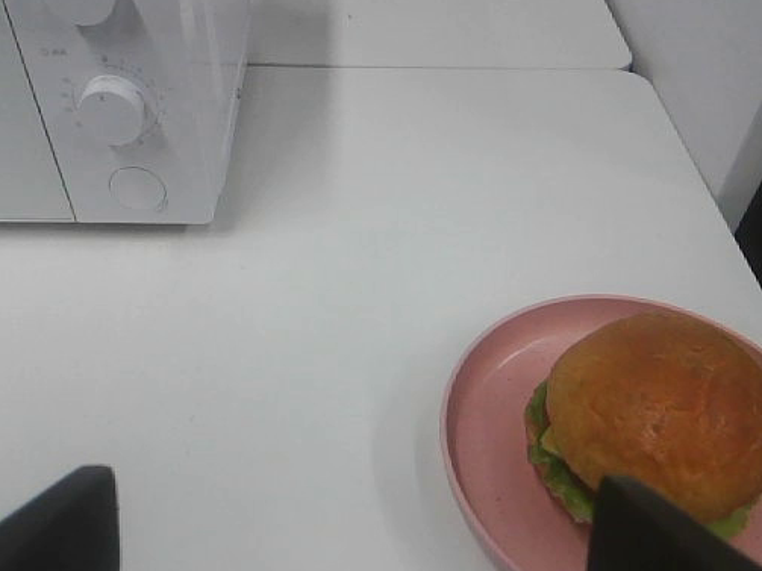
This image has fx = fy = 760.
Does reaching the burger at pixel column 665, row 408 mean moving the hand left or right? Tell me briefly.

Right for the burger at pixel column 665, row 408.

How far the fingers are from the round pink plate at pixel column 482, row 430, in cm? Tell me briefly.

Approximately 30.3 cm.

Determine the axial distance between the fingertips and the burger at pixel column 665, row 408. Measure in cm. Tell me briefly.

Estimated 17.7 cm.

